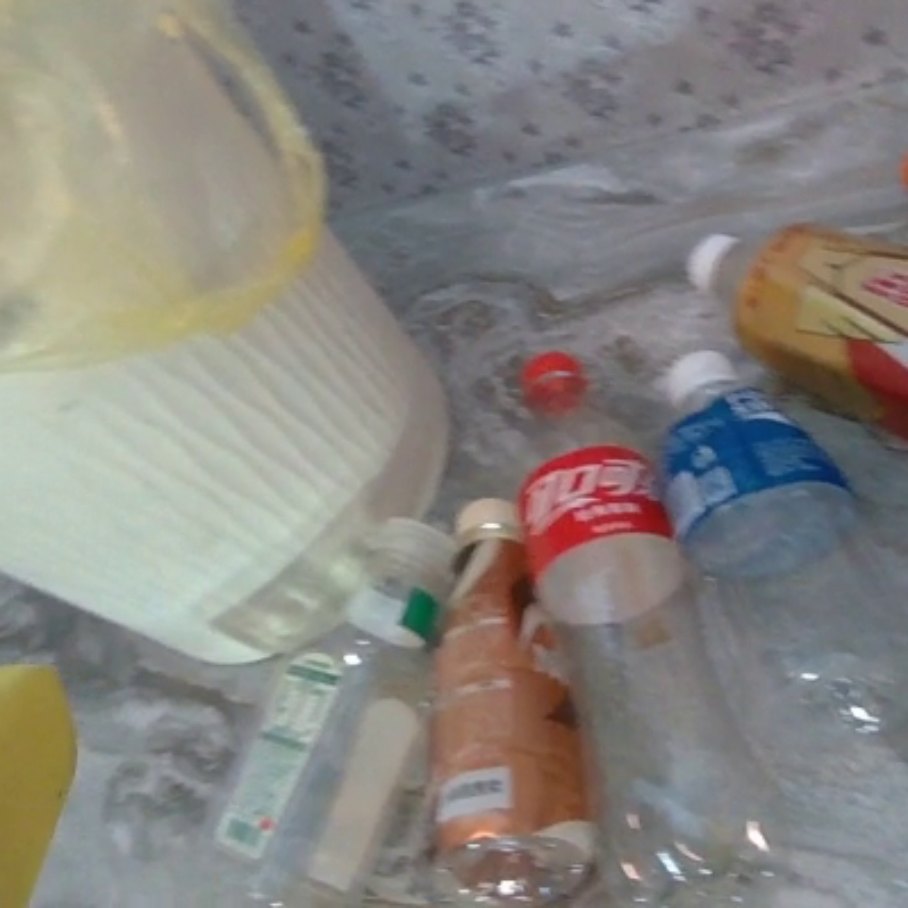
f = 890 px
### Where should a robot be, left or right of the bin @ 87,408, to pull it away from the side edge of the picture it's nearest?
Right

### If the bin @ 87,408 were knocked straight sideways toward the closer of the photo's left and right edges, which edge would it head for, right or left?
Left

